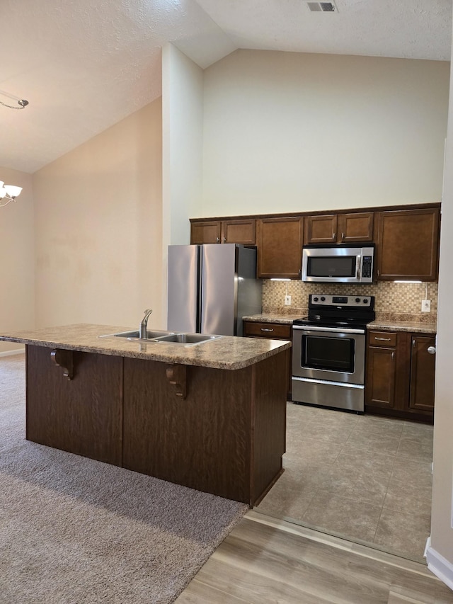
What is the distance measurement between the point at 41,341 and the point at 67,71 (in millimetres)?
3611

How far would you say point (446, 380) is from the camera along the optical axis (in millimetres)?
1934

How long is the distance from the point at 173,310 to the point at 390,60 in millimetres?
3689

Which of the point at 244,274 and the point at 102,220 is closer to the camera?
the point at 244,274

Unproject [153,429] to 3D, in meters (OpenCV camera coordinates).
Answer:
(-0.49, 0.86, 2.75)

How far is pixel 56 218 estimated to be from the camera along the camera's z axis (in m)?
6.87

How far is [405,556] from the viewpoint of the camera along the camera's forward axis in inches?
79.8

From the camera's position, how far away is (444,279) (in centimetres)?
196

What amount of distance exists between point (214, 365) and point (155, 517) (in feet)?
3.14

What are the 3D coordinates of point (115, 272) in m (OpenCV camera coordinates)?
(-1.70, -0.45, 6.22)

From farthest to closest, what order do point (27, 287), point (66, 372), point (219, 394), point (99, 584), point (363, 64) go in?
point (27, 287)
point (363, 64)
point (66, 372)
point (219, 394)
point (99, 584)

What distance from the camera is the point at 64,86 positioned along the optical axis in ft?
16.4

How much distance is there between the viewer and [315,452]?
3260 mm

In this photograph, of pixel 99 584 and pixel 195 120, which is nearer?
pixel 99 584

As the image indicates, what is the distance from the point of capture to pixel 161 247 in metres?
5.75

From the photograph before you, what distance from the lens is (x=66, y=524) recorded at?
2.23 metres

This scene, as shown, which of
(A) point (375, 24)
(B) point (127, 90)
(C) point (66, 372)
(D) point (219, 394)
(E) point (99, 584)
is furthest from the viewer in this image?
(B) point (127, 90)

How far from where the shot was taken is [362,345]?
4.06 m

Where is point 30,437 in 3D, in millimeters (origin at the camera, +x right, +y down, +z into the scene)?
(-1630, 1128, 3385)

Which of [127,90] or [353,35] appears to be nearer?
[353,35]

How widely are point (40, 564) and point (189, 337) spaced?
167cm

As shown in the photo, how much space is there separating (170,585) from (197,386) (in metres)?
1.07

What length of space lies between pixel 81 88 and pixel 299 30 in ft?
8.94
